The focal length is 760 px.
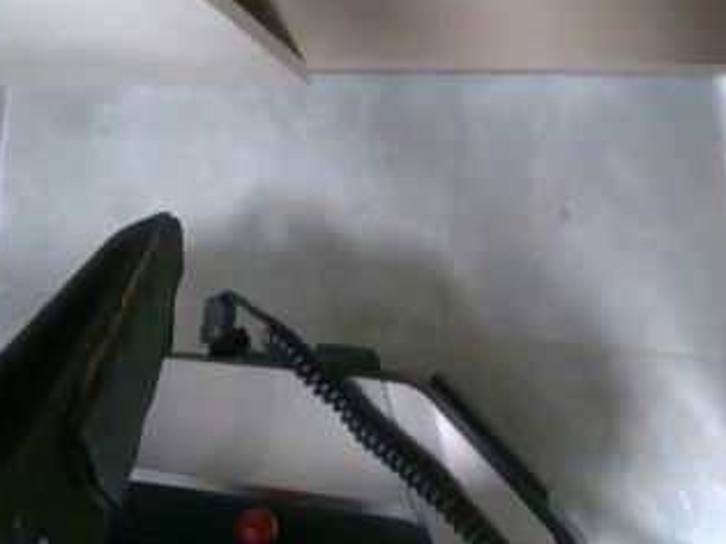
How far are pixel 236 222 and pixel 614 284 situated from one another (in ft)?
1.354

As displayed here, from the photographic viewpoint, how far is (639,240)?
0.725m

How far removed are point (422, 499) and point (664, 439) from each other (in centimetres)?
31.4

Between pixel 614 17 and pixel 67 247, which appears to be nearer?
pixel 614 17

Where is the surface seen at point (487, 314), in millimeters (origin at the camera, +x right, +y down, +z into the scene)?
(127, 44, 767)

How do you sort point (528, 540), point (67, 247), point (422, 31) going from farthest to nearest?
1. point (67, 247)
2. point (422, 31)
3. point (528, 540)

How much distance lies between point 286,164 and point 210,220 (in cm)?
10.8

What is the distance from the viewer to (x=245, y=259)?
0.848 meters

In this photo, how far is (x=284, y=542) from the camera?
0.564 metres

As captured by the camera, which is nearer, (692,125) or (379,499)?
(379,499)

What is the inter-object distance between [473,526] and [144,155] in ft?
1.938

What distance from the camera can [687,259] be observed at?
71.0cm

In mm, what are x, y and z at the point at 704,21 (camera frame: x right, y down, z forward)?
(281, -206, 600)

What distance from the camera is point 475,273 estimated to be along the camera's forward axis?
2.532 ft

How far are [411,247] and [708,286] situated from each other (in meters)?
0.297

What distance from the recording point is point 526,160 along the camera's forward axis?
0.762 metres

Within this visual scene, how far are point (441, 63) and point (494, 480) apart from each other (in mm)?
358

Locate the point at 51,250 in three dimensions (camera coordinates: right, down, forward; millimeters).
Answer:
(-369, -26, 921)

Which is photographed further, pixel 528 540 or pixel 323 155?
pixel 323 155

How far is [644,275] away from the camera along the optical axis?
722 millimetres

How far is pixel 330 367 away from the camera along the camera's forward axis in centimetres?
54.7

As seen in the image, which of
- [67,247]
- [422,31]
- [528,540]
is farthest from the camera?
[67,247]

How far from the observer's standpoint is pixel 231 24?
55.9 centimetres
